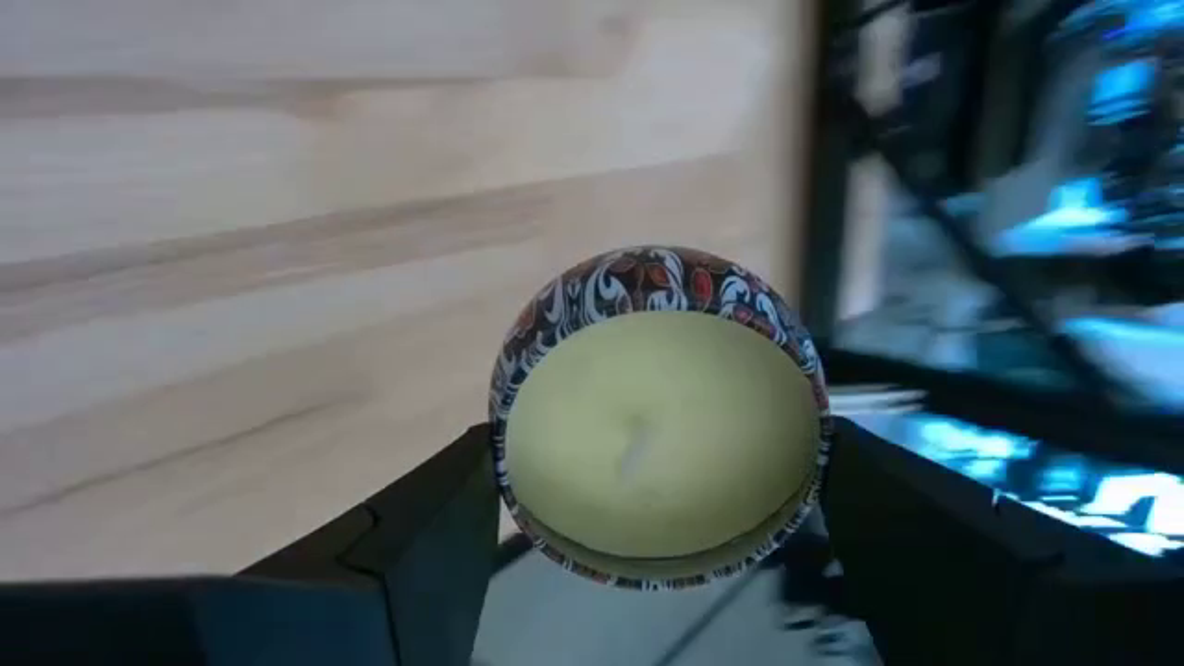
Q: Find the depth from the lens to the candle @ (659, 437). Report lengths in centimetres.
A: Roughly 10.6 cm from the viewpoint.
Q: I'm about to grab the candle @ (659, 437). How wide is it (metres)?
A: Maybe 0.055 m.
